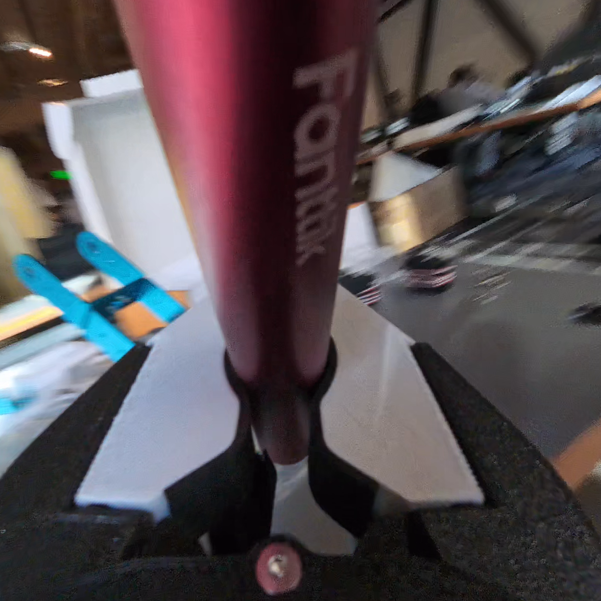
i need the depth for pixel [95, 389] 3.2 in
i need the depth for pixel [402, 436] 2.9 in
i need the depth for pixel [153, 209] 26.5 in
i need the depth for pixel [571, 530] 2.4 in
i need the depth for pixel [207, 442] 2.8 in
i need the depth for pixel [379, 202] 125.7 in
